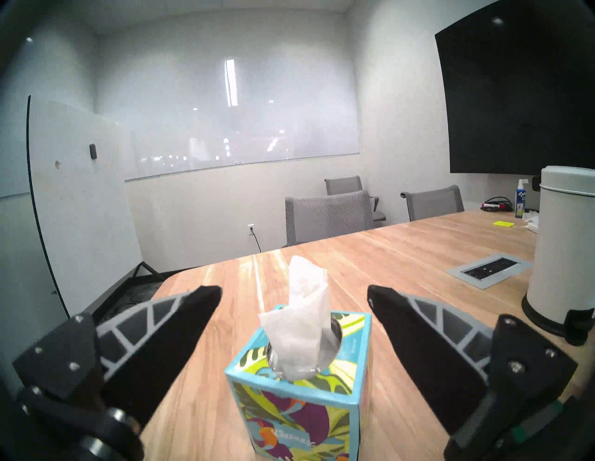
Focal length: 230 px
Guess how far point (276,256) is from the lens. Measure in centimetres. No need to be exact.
~83 centimetres

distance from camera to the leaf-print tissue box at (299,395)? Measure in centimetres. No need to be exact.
~15 centimetres

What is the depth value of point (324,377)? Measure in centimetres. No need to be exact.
~16 centimetres

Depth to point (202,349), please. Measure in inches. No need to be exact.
~15 inches

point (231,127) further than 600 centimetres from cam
No

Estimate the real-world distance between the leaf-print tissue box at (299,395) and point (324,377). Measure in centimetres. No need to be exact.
~2 centimetres

